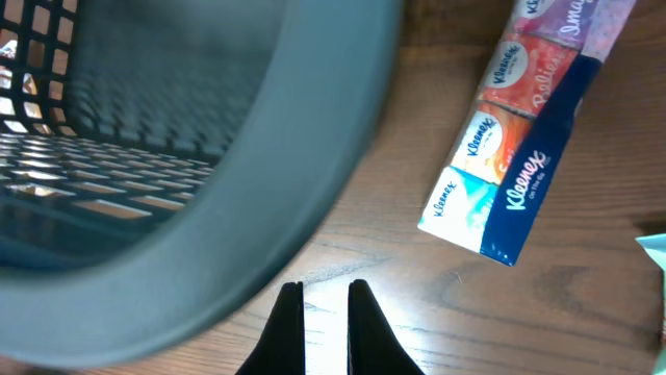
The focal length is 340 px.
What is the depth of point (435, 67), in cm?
31.6
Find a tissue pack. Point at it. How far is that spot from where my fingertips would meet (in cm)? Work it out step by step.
Where the fingertips would meet: at (329, 310), depth ~ 9.5 cm
Tissue pack: at (520, 156), depth ~ 24.0 cm
Forward = object depth - fingertip depth = 24.0 - 9.5 = 14.5 cm
Right of the fingertips ~ 13.6 cm
Down from the fingertips ~ -5.6 cm
Distance = sqrt(forward**2 + right**2 + down**2) = sqrt(14.5**2 + 13.6**2 + (-5.6)**2) = 20.7 cm
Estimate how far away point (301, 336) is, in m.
0.07
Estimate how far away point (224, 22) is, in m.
0.34
